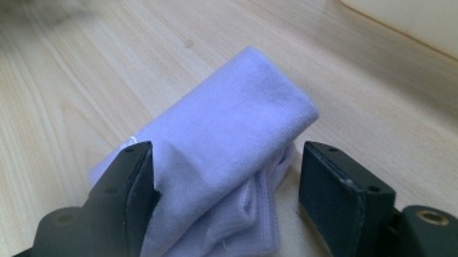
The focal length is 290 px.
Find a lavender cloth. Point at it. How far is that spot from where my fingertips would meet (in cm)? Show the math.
Where the fingertips would meet: pixel (224, 162), depth ≈ 11.2 cm
Lavender cloth: pixel (222, 135), depth ≈ 8.9 cm
Ahead = object depth − fingertip depth = 8.9 − 11.2 = -2.3 cm
Right of the fingertips ≈ -0.2 cm
Down from the fingertips ≈ -1.0 cm
Straight-line distance = √(ahead² + right² + down²) = √((-2.3)² + (-0.2)² + (-1.0)²) = 2.5 cm
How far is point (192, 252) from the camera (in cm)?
10.1
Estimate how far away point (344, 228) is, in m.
0.070
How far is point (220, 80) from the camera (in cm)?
9.7
